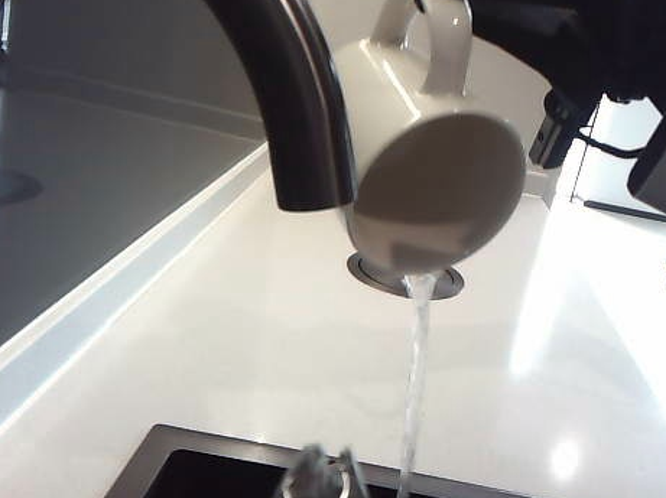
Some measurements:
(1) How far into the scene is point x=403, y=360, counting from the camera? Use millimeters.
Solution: 705 mm
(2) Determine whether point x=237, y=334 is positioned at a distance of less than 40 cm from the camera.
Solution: no
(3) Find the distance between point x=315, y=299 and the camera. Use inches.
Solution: 32 in
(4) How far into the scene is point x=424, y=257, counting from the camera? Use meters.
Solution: 0.33 m
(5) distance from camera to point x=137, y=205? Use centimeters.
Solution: 74 cm
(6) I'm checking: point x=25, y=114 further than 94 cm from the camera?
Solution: no
